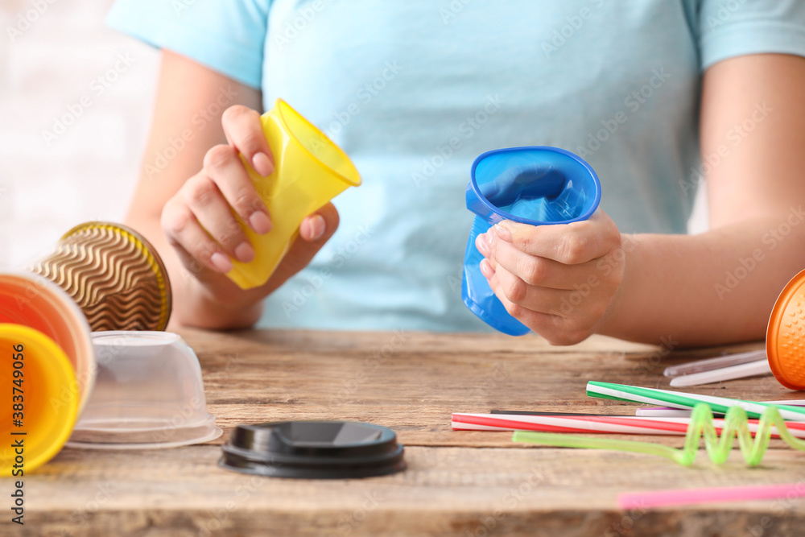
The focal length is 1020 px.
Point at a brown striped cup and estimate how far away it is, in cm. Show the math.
Pixel: (110, 277)
Endpoints: (59, 243), (170, 316)
Size in pixels = √((170 - 59)² + (316 - 243)²) = 133 px
True size ≈ 8.0 cm
Depth = focal length × true size / size in pixels = 1020 × 8.0 / 133 = 61.4 cm
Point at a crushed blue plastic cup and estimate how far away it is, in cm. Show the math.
Pixel: (524, 204)
Endpoints: (469, 308), (555, 147)
Size in pixels = √((555 - 469)² + (308 - 147)²) = 183 px
True size ≈ 9.7 cm
Depth = focal length × true size / size in pixels = 1020 × 9.7 / 183 = 54.1 cm
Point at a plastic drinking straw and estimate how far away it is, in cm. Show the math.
Pixel: (724, 373)
Endpoints: (670, 383), (770, 366)
Size in pixels = √((770 - 670)² + (383 - 366)²) = 101 px
True size ≈ 5.8 cm
Depth = focal length × true size / size in pixels = 1020 × 5.8 / 101 = 58.6 cm
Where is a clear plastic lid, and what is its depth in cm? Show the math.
Pixel: (144, 394)
Endpoints: (88, 404), (202, 385)
Size in pixels = √((202 - 88)² + (404 - 385)²) = 116 px
True size ≈ 5.1 cm
Depth = focal length × true size / size in pixels = 1020 × 5.1 / 116 = 44.8 cm
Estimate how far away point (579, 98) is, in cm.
82.1
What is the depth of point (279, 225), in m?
0.603
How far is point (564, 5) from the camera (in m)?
0.821
